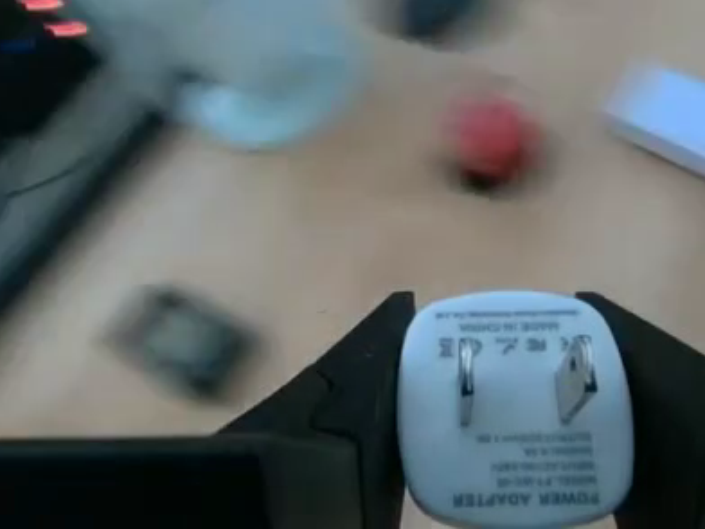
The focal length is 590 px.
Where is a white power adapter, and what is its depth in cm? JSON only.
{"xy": [513, 418], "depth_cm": 7.3}
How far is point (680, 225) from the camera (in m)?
0.223
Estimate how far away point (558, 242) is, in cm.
23.5
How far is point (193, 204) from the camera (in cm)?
31.5
